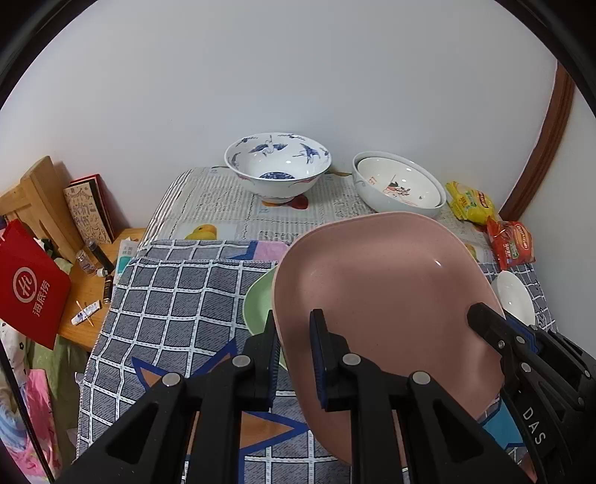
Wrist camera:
Estimate how far from the lens the green plate at (259, 302) is. Report lengths in mm. Around 268 mm.
Estimate how far from the lens the pink plate at (376, 298) is. Report lengths in mm. Around 140 mm.
Estimate how far from the lens the spot at (255, 276) is. Report lengths in mm. Around 296 mm.
Estimate how far from the lens the spot at (208, 340) is. Report lengths in mm. Around 228 mm.
Estimate how far from the lens the spot at (410, 78) is. Report lengths in mm. Around 305 mm.
